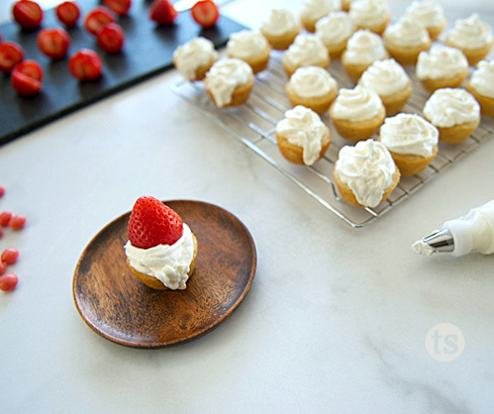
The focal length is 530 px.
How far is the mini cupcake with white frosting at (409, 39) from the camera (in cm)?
53.7
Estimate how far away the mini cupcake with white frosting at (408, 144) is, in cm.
41.7
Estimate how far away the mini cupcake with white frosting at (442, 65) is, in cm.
48.9
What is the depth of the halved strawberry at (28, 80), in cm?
57.6
